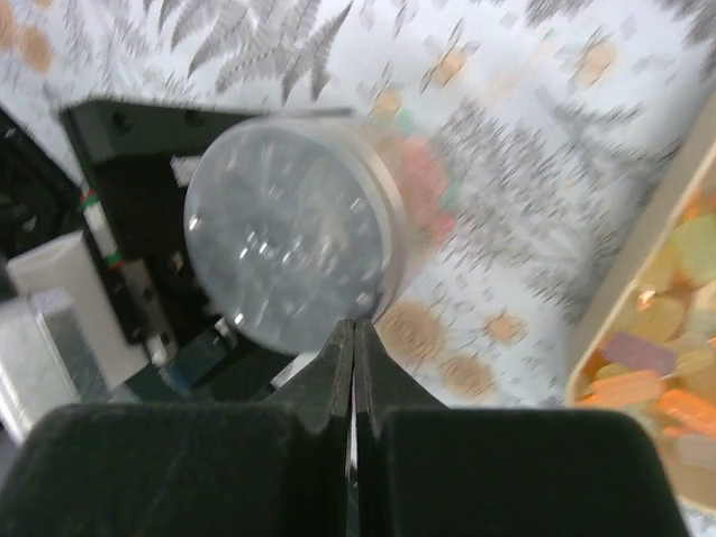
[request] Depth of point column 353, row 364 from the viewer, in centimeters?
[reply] 10.3 cm
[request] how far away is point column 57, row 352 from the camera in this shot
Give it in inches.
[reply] 4.9 in
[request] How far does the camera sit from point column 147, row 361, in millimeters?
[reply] 188 mm
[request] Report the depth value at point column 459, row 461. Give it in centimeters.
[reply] 3.2 cm
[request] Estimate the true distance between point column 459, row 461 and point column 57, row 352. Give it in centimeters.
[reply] 13.1 cm
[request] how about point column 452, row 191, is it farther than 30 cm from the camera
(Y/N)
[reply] N
